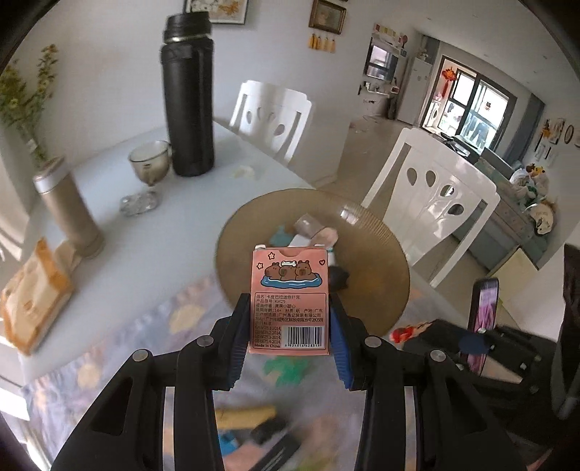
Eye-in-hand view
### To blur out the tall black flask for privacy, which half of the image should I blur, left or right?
left

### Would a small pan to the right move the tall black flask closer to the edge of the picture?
yes

